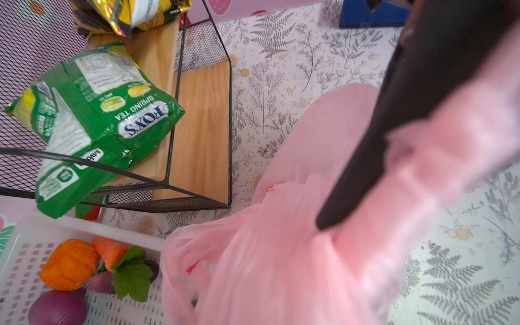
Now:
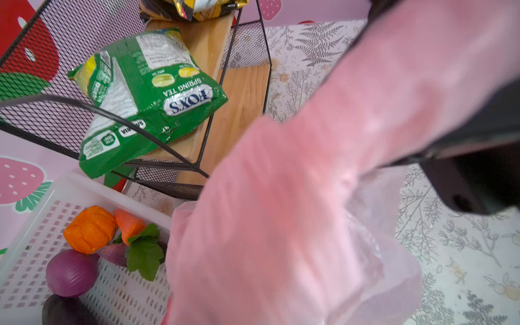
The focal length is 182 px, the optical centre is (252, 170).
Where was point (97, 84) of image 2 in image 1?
[41, 117]
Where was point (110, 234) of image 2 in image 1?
[93, 265]
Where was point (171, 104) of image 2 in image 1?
[126, 127]
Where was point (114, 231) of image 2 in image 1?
[97, 261]
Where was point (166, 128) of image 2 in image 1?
[127, 152]
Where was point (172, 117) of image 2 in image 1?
[131, 139]
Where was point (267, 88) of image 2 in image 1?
[230, 85]
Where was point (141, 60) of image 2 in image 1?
[85, 86]
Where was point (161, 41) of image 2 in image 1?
[104, 61]
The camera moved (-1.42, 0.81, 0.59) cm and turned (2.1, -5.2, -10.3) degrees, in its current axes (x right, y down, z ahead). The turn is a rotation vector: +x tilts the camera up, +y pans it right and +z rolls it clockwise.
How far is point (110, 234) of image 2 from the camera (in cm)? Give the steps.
Match in image 1: (93, 265)
Lens distortion: small, but non-square pixels can throw off triangulation
Estimated depth ≈ 32.7 cm
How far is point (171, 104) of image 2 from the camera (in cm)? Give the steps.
Match in image 1: (126, 127)
Lens distortion: small
Corrected for the turn = (126, 127) rotated by (-2.1, 5.2, 10.3) degrees = (158, 117)
Disparity in x = 158 − 171 = -13 px
Pixels from centre = 158 − 252 = -94 px
Depth = (focal length × move right − pixels from centre × move ahead) ÷ disparity = (182 × (-1.42) − (-94) × 0.59) ÷ (-13) = (-258.44 − (-55.46)) ÷ (-13) = -202.98 ÷ (-13) = 15.6 cm
